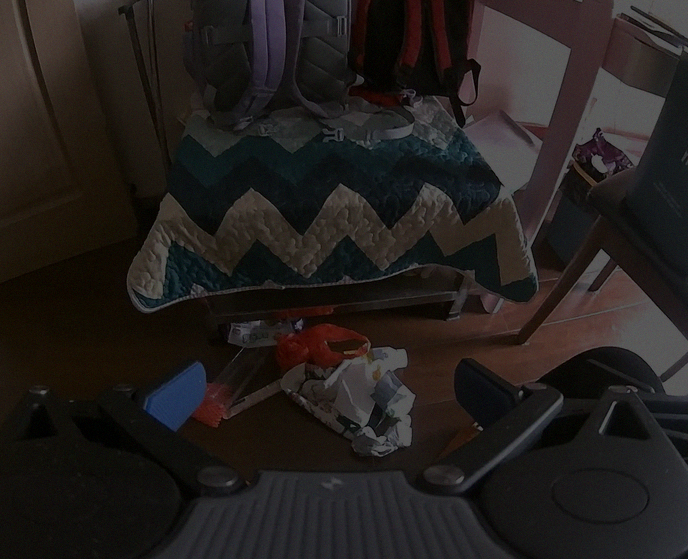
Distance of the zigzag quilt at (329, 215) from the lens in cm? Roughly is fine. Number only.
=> 60
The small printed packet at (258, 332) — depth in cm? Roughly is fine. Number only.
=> 86
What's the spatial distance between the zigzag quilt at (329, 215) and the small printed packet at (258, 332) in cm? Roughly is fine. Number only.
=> 38
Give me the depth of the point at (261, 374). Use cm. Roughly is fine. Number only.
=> 81
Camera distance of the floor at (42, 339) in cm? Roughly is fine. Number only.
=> 81
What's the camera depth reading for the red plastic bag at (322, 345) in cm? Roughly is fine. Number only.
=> 81
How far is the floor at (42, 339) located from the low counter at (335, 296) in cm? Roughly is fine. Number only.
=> 82
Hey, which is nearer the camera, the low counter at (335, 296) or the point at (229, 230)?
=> point at (229, 230)
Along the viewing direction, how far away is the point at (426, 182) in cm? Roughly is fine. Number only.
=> 64
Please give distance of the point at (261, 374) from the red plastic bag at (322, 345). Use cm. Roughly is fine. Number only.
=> 15
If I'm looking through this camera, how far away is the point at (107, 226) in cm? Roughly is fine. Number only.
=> 100
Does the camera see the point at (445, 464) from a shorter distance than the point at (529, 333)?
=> Yes
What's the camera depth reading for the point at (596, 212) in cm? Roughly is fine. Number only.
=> 87
